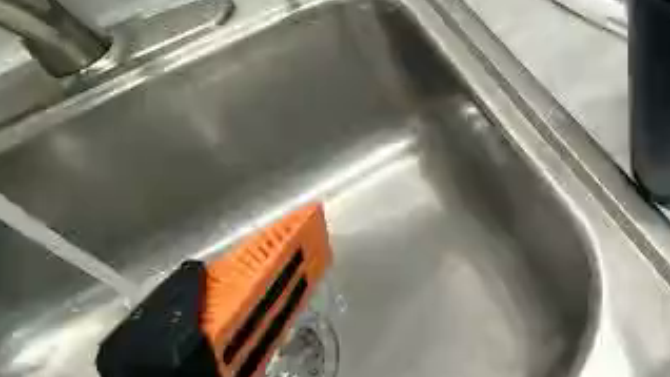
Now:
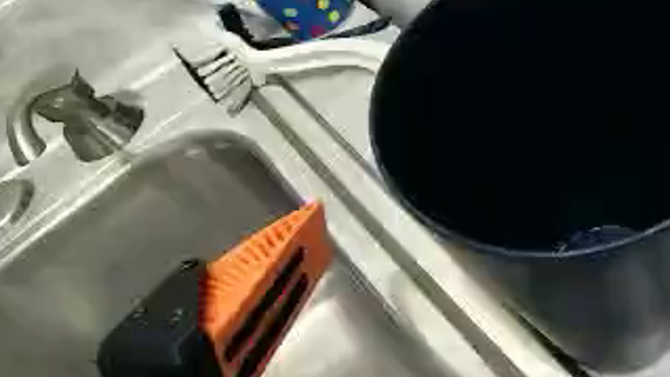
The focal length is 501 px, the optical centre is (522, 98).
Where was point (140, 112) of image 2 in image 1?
out of view
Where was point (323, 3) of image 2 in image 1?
out of view
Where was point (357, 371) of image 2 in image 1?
[427, 212]
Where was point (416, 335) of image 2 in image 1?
[519, 147]
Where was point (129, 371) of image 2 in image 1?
on the gripper
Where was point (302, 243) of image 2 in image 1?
on the gripper
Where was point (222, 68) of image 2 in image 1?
out of view
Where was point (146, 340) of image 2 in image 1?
on the gripper
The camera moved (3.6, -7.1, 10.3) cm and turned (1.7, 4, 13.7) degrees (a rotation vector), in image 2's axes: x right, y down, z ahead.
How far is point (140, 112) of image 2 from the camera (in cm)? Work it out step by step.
Same point in image 1: out of view, so can't triangulate
Depth by eye ≈ 39.2 cm
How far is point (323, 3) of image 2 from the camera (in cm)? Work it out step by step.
Same point in image 1: out of view, so can't triangulate
Depth by eye ≈ 39.2 cm
